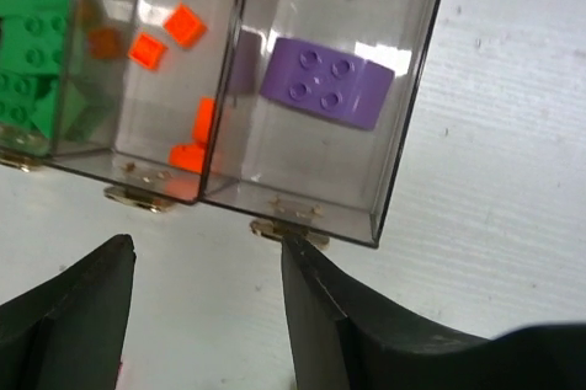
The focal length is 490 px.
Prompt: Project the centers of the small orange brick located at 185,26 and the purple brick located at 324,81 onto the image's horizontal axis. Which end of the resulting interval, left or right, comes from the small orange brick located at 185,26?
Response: left

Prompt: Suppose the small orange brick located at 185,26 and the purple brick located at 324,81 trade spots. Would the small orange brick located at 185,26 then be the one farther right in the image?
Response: yes

